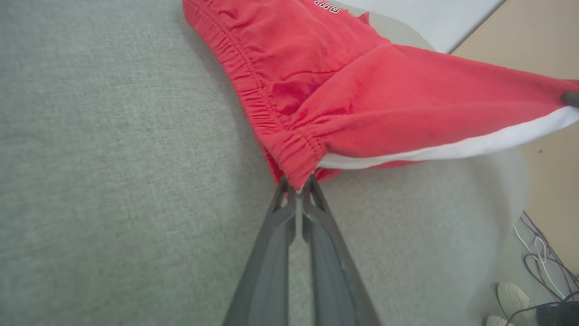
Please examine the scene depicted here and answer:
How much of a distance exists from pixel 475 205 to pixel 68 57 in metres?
0.391

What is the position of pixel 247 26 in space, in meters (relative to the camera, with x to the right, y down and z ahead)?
(-0.034, -0.113, 0.166)

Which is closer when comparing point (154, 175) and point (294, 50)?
point (154, 175)

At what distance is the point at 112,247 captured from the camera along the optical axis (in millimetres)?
92

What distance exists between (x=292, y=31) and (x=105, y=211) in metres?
0.181

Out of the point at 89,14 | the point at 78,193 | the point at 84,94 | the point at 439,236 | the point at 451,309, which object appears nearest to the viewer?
the point at 78,193

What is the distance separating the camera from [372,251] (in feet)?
0.515

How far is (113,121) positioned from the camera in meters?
0.115

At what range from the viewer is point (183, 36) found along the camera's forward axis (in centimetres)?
16.9

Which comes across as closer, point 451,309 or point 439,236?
point 451,309

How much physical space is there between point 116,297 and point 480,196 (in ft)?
1.186

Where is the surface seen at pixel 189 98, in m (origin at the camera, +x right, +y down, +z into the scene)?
(-0.067, -0.049, 0.142)

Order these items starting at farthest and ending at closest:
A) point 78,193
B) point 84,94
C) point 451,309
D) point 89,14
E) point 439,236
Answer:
point 439,236
point 451,309
point 89,14
point 84,94
point 78,193

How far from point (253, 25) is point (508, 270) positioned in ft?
4.142

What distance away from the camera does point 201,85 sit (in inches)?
5.96

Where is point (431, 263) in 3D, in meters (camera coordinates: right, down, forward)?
(0.118, 0.077, 0.181)

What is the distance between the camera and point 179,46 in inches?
6.35

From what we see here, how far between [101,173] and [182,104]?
0.061 meters

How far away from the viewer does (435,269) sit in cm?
18.0

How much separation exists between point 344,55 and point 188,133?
167mm

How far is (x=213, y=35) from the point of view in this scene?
157 mm

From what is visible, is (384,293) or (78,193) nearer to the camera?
(78,193)

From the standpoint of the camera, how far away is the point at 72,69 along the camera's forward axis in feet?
0.387
